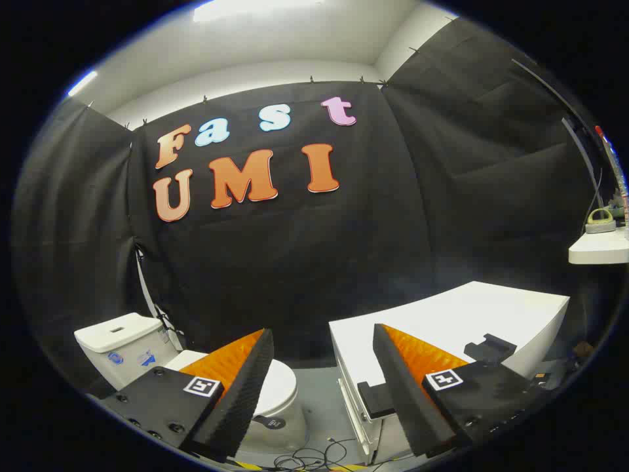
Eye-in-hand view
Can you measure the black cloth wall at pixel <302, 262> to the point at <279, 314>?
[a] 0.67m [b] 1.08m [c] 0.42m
c
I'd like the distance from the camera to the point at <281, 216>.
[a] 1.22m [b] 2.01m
a
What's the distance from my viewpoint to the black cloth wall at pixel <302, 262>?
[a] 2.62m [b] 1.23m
b
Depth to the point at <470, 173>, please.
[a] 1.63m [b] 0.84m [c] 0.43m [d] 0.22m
b
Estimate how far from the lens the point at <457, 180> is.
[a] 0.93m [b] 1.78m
a
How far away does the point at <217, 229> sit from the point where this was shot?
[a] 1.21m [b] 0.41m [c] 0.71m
a
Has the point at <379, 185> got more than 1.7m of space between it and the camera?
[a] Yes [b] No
b
